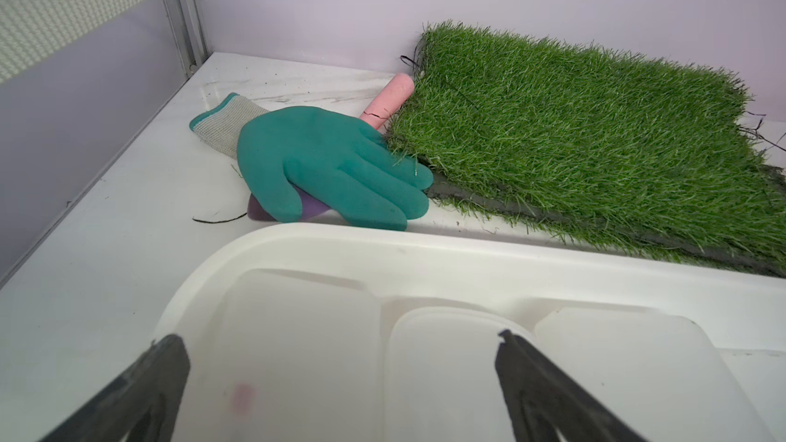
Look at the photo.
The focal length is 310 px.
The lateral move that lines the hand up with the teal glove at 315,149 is three centimetres to the left.
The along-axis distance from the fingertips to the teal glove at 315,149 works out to eighteen centimetres.
